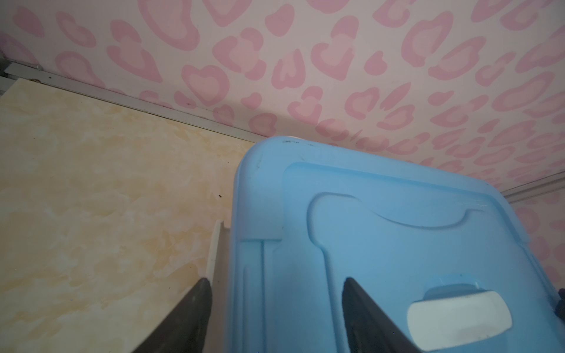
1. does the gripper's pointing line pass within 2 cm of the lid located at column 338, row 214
no
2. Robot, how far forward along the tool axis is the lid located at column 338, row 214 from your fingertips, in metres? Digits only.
0.056
